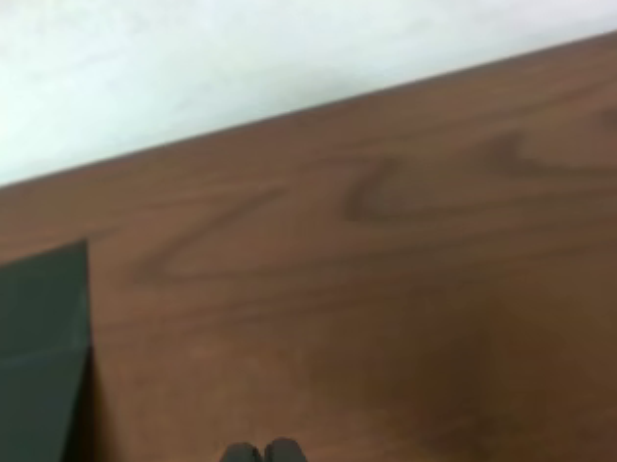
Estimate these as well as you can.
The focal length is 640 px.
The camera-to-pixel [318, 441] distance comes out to 31.7 centimeters.
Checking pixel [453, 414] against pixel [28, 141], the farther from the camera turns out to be pixel [28, 141].
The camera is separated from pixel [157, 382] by 34.6 centimeters.
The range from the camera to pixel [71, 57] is 41.4 centimeters.
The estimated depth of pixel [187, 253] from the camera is 39.5 centimeters.
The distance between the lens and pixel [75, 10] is 39.3 centimeters.
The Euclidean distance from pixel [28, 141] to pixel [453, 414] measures 34.4 centimeters.
